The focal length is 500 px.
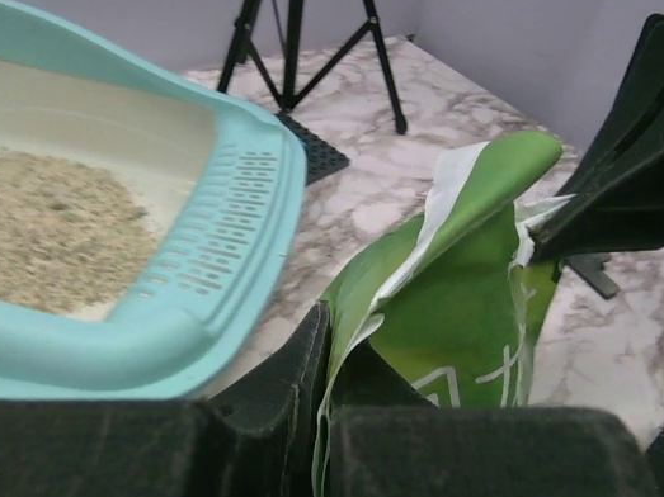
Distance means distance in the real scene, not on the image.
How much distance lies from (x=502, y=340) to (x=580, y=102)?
719 millimetres

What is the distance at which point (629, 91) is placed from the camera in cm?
23.3

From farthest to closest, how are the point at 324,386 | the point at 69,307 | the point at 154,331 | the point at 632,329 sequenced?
the point at 632,329 > the point at 69,307 > the point at 154,331 > the point at 324,386

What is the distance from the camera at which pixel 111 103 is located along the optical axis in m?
0.499

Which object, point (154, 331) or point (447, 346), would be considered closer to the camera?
point (447, 346)

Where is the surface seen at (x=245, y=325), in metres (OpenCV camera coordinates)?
(-0.054, 0.049, 0.316)

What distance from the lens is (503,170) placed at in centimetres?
12.0

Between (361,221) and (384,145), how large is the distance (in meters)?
0.161

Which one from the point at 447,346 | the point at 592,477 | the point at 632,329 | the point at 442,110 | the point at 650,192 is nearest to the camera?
the point at 592,477

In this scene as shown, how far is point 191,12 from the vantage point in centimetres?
67.7

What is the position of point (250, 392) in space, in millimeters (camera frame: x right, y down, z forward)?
(-14, 25, 86)

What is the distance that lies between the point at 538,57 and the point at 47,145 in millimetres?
706

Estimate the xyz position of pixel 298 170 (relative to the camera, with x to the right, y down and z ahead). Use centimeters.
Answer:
(-2.8, -6.7, 43.5)

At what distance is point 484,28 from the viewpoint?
0.845 meters

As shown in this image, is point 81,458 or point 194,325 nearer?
point 81,458

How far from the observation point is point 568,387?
0.429 meters

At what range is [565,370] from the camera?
0.441 metres

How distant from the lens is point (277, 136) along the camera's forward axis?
1.433 ft

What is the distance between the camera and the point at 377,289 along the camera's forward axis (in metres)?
0.114

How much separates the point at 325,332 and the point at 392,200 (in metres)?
0.468

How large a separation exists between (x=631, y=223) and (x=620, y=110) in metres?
0.057

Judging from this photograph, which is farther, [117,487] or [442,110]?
[442,110]

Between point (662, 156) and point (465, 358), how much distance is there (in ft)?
0.460
